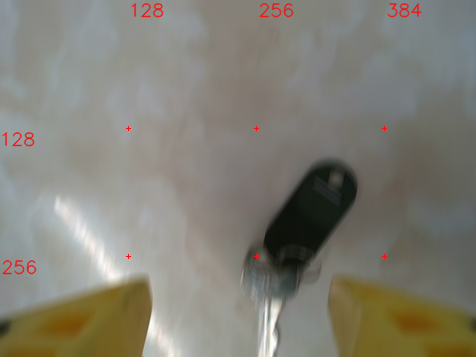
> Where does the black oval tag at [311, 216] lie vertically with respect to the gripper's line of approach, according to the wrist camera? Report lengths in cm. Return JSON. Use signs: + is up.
{"up_cm": 0.8}
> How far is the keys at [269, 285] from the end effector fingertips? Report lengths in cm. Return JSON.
{"value_cm": 3.7}
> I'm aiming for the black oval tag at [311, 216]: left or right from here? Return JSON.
{"value": "right"}
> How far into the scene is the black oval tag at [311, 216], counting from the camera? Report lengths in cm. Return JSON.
{"value_cm": 11.9}
